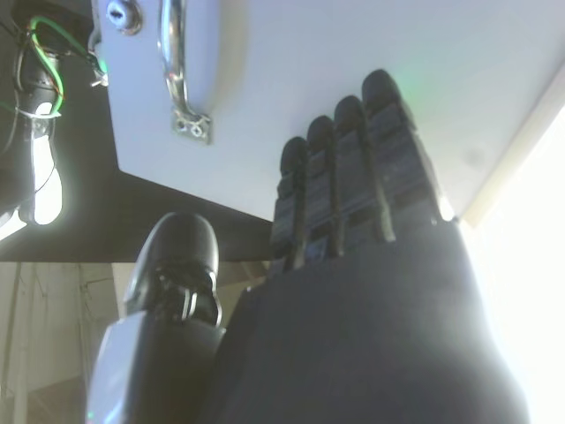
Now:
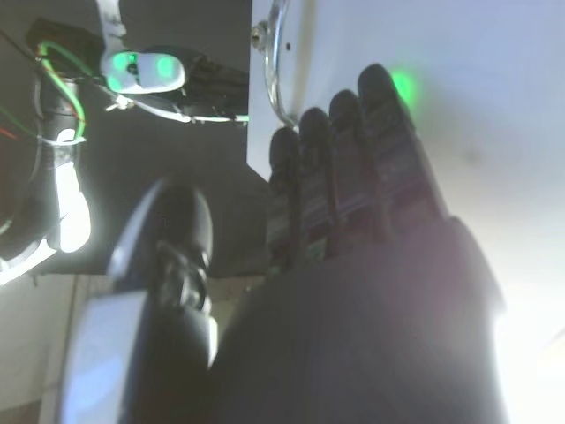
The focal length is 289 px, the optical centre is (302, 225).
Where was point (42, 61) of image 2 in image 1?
[31, 35]
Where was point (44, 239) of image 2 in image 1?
[16, 211]
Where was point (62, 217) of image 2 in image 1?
[37, 189]
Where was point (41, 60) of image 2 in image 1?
[29, 34]
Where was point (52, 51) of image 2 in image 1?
[43, 26]
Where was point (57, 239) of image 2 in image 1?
[31, 211]
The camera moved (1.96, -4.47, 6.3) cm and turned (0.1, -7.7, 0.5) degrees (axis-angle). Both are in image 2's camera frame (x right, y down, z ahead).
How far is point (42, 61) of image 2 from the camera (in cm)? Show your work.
Same point in image 1: (31, 35)
Lens distortion: too large to triangulate
Depth ≈ 37.9 cm
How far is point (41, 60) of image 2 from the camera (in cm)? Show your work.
Same point in image 1: (29, 34)
Lens distortion: too large to triangulate
Depth ≈ 37.7 cm
